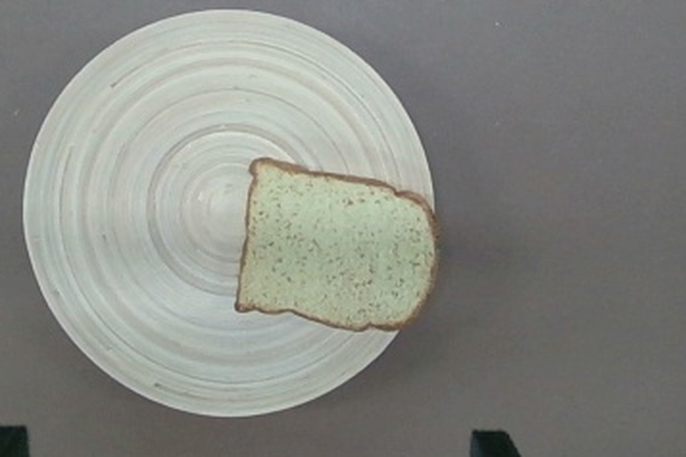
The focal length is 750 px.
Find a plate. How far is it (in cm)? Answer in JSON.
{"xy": [137, 179], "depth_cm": 56.1}
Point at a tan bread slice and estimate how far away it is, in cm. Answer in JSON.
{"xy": [339, 250], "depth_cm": 53.8}
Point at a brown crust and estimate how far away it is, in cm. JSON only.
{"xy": [287, 166], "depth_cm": 54.8}
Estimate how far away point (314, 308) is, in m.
0.548
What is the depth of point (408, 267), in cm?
52.8
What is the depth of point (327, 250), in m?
0.539
